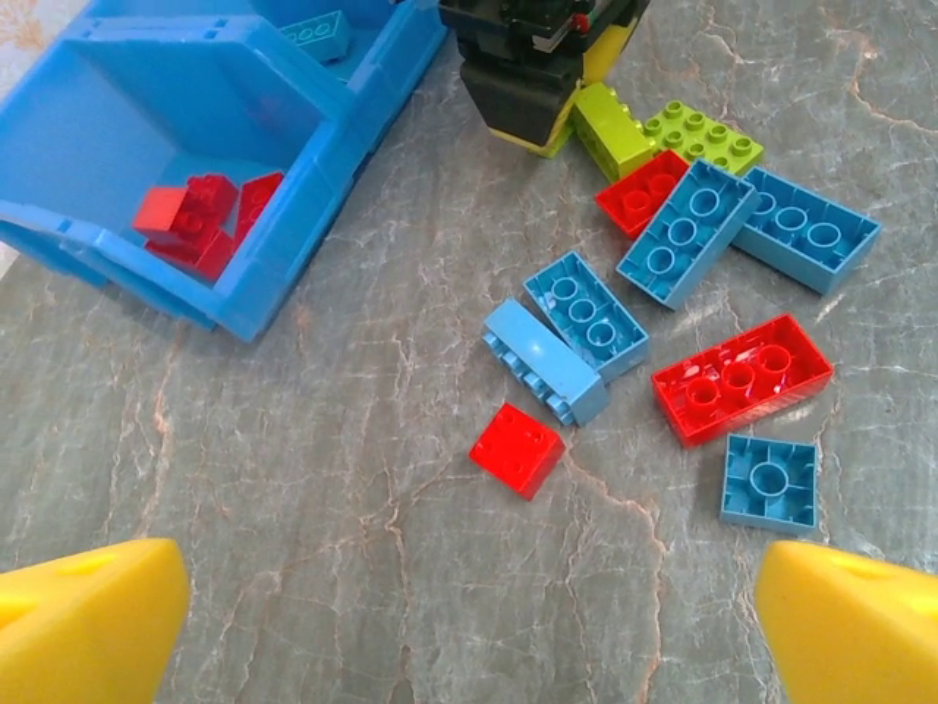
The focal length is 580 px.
Q: If you had to nudge the light blue two-by-two out of the gripper's reach, which direction, right or left, in the camera frame would you nudge it?
A: Right
Q: A puck slides from the light blue two-by-two horizontally toward the left border of the image. Will it go over the image's central vertical line?
A: Yes
